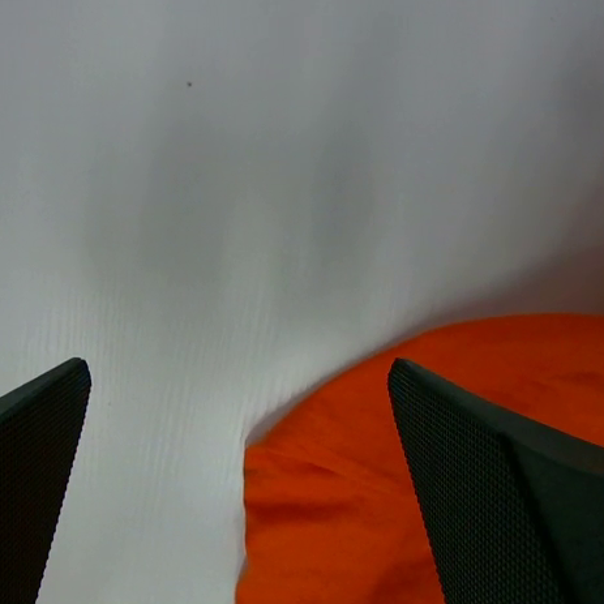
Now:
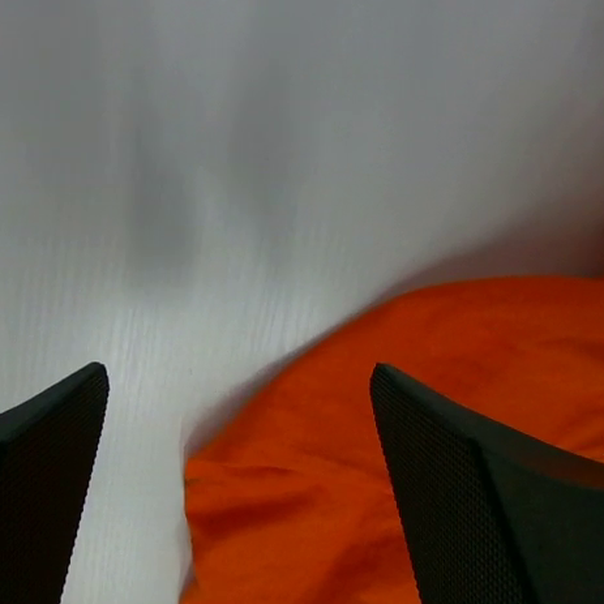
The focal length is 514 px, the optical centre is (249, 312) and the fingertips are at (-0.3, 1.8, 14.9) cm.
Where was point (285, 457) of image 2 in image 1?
[327, 458]
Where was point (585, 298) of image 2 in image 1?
[599, 334]
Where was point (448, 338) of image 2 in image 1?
[471, 369]
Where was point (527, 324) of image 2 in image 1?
[547, 358]
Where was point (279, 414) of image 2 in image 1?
[320, 418]
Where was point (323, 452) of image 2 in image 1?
[363, 460]
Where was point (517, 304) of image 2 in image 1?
[532, 339]
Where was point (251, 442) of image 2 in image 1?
[293, 438]
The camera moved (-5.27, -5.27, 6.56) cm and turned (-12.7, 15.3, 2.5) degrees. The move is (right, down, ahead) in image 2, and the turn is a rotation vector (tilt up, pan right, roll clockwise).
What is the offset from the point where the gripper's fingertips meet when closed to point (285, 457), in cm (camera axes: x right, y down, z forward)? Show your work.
Match in image 1: (327, 458)
Lens distortion: small
Corrected for the turn = (327, 458) rotated by (12.7, -15.3, -2.5) degrees = (192, 339)
Parallax in y = 339 - 457 = -118 px
Pixels from centre = 339 - 312 = 27 px
Depth = (focal length × move down - pixels from centre × move ahead) / parallax = (514 × (-5.27) - 27 × 6.56) / (-118) = (-2708.78 - 177.12) / (-118) = -2885.9 / (-118) = 24.5 cm
Right of the camera = (x - centre x) × depth / focal length = (285 - 249) × 24.5 / 514 = 1.7 cm
Down from the camera = (y - centre y) × depth / focal length = (457 - 312) × 24.5 / 514 = 6.9 cm
From the fingertips = (right, down, depth) - fingertips = (1.7, 6.9, 24.5) - (-0.3, 1.8, 14.9) = (2.0, 5.1, 9.6) cm
Would closing now pinch that exact spot? no
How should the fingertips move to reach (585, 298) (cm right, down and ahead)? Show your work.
Match in image 1: (599, 334)
Lens distortion: small
Corrected for the turn = (599, 334) rotated by (12.7, -15.3, -2.5) degrees = (427, 212)
Parallax in x = 427 - 585 = -158 px
Pixels from centre = 427 - 249 = 178 px
Depth = (focal length × move right - pixels from centre × move ahead) / parallax = (514 × (-5.27) - 178 × 6.56) / (-158) = (-2708.78 - 1167.68) / (-158) = -3876.46 / (-158) = 24.5 cm
Right of the camera ≈ 16.2 cm
Down from the camera ≈ -0.7 cm
From the fingertips = (right, down, depth) - fingertips = (16.2, -0.7, 24.5) - (-0.3, 1.8, 14.9) = (16.5, -2.5, 9.6) cm
Would closing now pinch that exact spot? no
